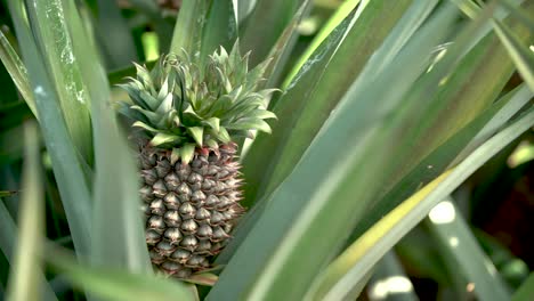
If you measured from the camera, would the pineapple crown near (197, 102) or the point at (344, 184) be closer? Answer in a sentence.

Of the pineapple crown near (197, 102) and the point at (344, 184), the shallower in depth is the point at (344, 184).

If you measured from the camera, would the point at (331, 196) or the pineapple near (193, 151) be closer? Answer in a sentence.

Of the point at (331, 196) and the pineapple near (193, 151), the shallower in depth is the point at (331, 196).

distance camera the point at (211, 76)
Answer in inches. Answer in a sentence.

Looking through the camera, the point at (211, 76) is about 48.6 inches away.

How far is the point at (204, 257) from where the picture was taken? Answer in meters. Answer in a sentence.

The point at (204, 257) has a depth from the camera of 1.286 meters.

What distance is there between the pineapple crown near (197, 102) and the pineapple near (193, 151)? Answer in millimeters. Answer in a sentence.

The 3D distance between the pineapple crown near (197, 102) and the pineapple near (193, 151) comes to 57 millimeters.

